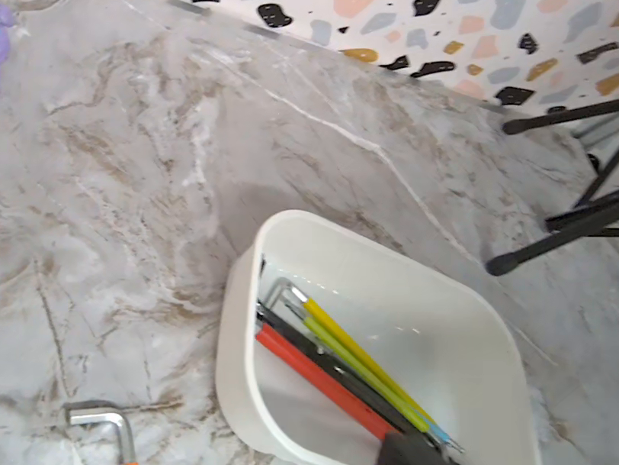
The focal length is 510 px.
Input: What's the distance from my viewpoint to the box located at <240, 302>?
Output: Approximately 35.6 cm.
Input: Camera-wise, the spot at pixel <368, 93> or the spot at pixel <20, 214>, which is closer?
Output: The spot at pixel <20, 214> is closer to the camera.
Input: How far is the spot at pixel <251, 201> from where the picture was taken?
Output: It's roughly 46.5 cm from the lens.
